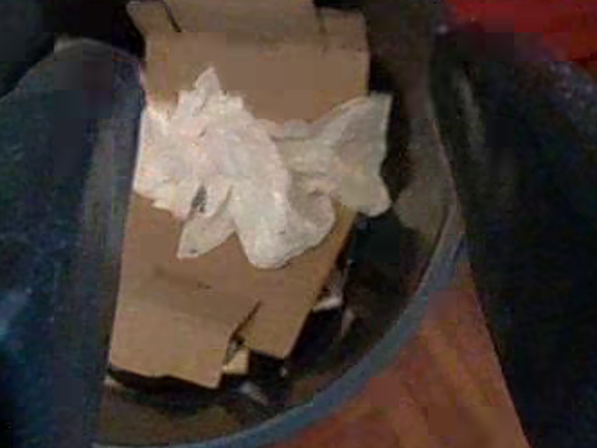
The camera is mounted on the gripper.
From the viewpoint of this photo, point column 297, row 60 is 43.9 cm away.
Straight-line distance, point column 418, row 425 to point column 49, row 40: 39.5 cm.
In this image, the depth of point column 418, row 425 is roughly 59.1 cm.
Point column 49, row 40 sits 44.2 cm from the camera.
The depth of point column 92, row 94 is 7.3 cm.
From the lens, point column 358, row 184 is about 44.2 cm away.
